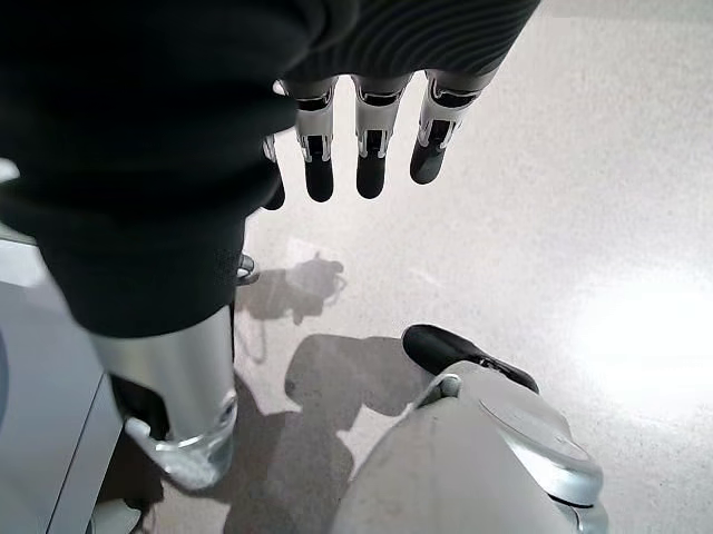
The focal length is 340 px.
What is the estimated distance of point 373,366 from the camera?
61.2cm

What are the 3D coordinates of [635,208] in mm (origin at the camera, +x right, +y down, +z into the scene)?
(406, -88, 489)

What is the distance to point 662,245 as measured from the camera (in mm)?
469

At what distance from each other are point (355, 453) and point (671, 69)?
0.780 m

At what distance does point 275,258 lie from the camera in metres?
0.716

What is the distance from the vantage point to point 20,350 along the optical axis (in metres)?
0.423

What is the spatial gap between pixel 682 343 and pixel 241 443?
0.745m

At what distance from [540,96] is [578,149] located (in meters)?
0.114

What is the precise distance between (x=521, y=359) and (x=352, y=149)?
49.2 centimetres

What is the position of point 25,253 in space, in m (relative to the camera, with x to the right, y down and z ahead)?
(-0.377, -0.020, 0.396)

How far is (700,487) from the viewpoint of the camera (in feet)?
1.337

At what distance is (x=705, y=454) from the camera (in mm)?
412

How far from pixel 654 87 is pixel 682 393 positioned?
1.428 feet

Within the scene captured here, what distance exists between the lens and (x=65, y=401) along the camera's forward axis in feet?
1.615

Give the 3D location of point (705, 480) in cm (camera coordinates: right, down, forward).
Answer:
(43.0, 25.4, 40.7)

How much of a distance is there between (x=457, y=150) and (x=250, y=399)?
62.6 cm

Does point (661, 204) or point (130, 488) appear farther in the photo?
point (130, 488)

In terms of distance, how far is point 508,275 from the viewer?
21.33 inches

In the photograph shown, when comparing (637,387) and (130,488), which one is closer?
(637,387)

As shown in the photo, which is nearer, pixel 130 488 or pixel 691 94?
pixel 691 94

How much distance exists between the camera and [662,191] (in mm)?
480
